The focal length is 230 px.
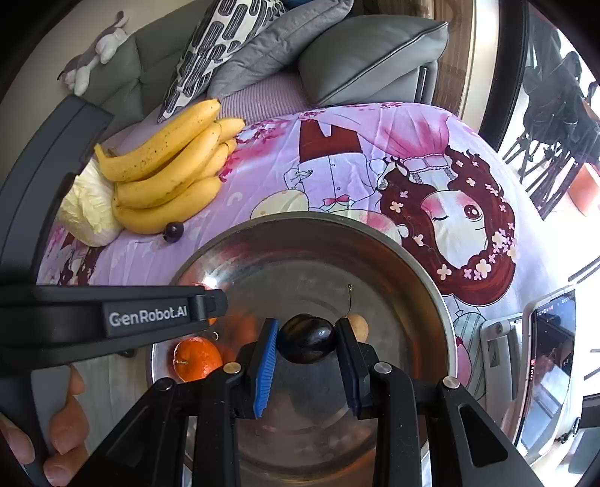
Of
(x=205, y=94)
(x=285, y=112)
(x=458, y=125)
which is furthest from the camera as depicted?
(x=205, y=94)

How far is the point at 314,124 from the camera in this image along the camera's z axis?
0.30 m

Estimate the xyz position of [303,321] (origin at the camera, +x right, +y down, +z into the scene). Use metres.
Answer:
(0.000, 0.028, 0.110)

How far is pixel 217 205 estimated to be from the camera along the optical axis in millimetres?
252

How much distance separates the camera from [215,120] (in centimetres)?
23.6

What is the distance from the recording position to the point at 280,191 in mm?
238

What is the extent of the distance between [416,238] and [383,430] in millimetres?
169

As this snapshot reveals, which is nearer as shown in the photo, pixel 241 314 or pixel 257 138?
pixel 241 314

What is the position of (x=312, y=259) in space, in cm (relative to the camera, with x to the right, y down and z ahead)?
(0.7, -0.4, 19.4)

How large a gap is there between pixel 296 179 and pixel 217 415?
23.8 cm

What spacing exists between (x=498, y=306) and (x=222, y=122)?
0.36 m

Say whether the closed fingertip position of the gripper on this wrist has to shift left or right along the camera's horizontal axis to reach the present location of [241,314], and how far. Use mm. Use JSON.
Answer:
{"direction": "left", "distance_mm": 54}

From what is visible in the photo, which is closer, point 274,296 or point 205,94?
point 274,296

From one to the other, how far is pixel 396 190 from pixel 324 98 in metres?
0.24

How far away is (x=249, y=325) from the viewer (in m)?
0.18

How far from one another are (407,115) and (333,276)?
0.29m

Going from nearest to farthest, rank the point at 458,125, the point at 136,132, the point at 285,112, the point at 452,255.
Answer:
the point at 452,255, the point at 458,125, the point at 285,112, the point at 136,132

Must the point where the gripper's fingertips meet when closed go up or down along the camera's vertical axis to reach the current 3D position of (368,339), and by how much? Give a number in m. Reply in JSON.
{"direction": "down", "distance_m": 0.019}

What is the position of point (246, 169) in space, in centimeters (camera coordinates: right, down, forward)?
(-7.5, -12.3, 27.3)

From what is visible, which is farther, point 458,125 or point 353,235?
point 458,125

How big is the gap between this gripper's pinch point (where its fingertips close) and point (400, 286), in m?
0.08

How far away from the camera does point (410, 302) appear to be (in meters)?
0.15

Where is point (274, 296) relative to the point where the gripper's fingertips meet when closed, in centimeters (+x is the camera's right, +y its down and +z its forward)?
(-2.6, -1.0, 6.0)

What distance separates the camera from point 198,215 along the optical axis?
0.25 metres

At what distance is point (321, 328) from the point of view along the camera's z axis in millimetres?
106

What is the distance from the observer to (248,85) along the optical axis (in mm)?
402

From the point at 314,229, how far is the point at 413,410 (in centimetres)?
15.0
